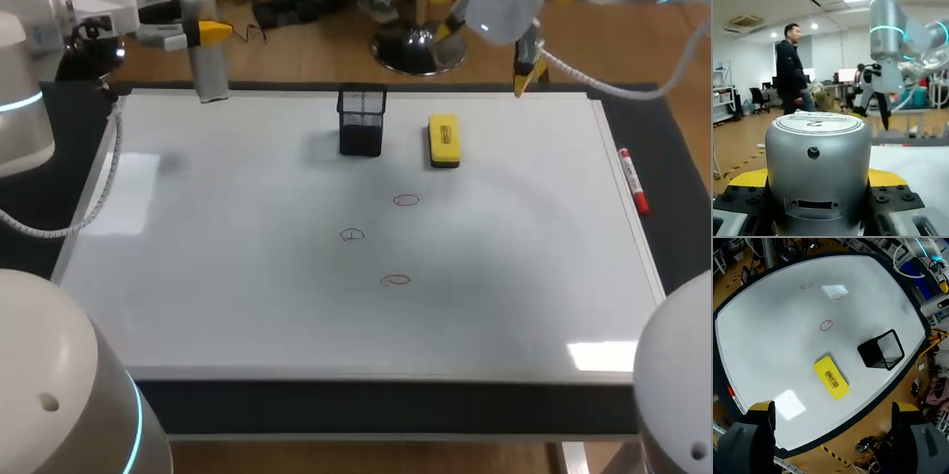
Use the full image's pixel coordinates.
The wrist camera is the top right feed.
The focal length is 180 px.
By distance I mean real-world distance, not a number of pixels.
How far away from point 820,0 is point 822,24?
135.5 cm

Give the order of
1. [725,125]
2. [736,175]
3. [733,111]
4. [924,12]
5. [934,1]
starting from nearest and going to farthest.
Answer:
[736,175] < [934,1] < [924,12] < [725,125] < [733,111]

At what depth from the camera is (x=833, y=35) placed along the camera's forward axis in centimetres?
482.4

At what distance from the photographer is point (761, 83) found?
17.733 ft

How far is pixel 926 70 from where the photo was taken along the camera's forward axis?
1.448 meters

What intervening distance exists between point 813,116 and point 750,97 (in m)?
5.712

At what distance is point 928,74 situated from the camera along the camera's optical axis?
1.477 m

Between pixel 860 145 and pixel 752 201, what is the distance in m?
0.057

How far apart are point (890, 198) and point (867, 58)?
16.497 ft

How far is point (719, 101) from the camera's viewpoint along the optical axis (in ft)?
13.219

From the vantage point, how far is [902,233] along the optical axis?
0.051 meters

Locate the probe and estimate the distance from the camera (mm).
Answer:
[817, 180], 73 mm

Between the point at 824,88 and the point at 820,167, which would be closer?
the point at 820,167

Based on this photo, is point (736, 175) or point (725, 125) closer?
point (736, 175)

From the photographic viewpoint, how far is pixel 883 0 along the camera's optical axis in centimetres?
40.1

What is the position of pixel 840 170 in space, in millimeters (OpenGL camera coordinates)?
(4, -23, -74)

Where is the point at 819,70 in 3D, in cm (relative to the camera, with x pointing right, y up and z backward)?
(-33.9, 145.7, -523.8)

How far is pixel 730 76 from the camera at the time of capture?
170.37 inches
